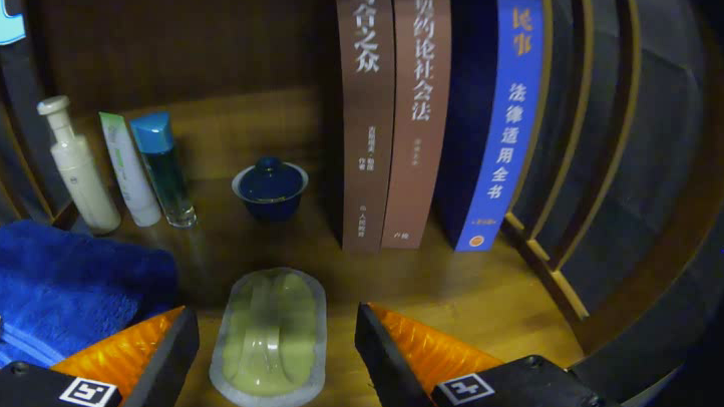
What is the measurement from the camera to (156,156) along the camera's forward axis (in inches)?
9.78

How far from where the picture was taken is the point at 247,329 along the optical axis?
0.170 metres

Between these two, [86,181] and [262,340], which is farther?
[86,181]

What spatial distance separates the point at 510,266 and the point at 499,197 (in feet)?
0.263

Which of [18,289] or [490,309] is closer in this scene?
[18,289]

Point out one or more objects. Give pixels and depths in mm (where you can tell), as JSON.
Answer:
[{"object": "clear oval dish", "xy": [270, 339]}, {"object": "small dark blue lidded cup", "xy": [270, 188], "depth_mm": 297}, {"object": "folded blue towel", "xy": [59, 289], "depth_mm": 149}, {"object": "wooden countertop", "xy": [490, 299], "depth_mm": 256}]

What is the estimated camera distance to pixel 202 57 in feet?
0.966

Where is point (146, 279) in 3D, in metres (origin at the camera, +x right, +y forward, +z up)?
(-0.148, 0.190, -0.065)

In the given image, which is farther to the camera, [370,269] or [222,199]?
[222,199]

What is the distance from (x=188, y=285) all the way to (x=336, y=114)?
26.7 centimetres

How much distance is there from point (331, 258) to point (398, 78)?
18.2cm

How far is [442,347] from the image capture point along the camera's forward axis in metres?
0.109

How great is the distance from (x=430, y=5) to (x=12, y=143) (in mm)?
426

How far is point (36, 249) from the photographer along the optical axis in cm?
16.2

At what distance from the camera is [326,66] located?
1.101ft

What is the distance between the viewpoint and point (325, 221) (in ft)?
1.106

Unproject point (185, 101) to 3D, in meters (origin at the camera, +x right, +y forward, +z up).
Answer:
(-0.199, 0.322, 0.136)

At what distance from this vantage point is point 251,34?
0.958 feet
